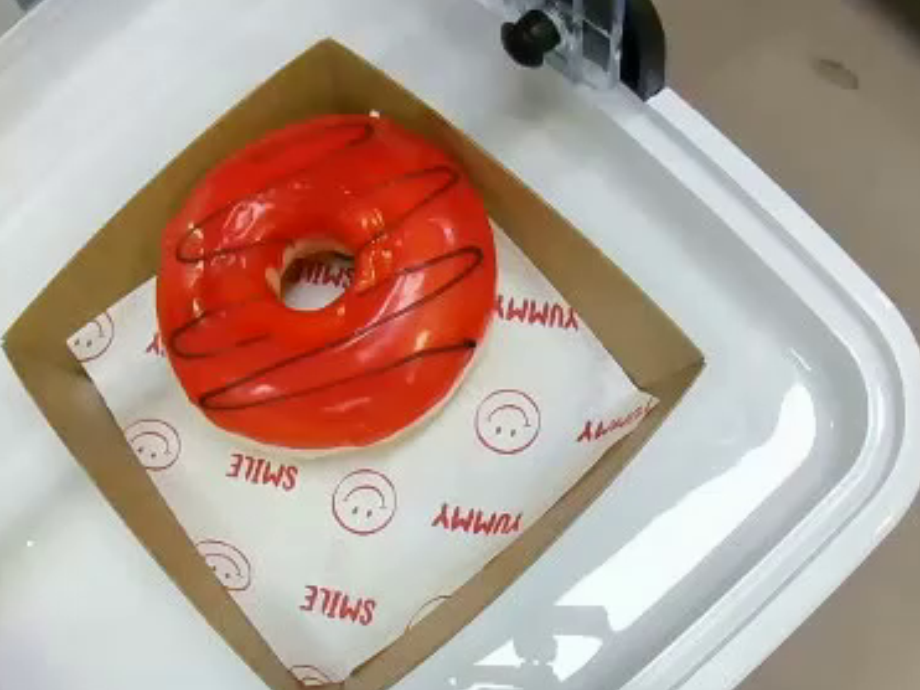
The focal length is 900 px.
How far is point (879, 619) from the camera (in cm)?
22.1
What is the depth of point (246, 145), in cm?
24.7
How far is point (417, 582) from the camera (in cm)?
24.0
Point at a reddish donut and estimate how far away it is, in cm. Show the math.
Position in the image: (345, 373)
Endpoints: (157, 282), (494, 282)
Span in the image = 494 − 157 = 337 px
Physical span ≈ 8.9 cm
Depth = focal length × physical span ÷ span in the image = 900 × 8.9 ÷ 337 = 23.8 cm
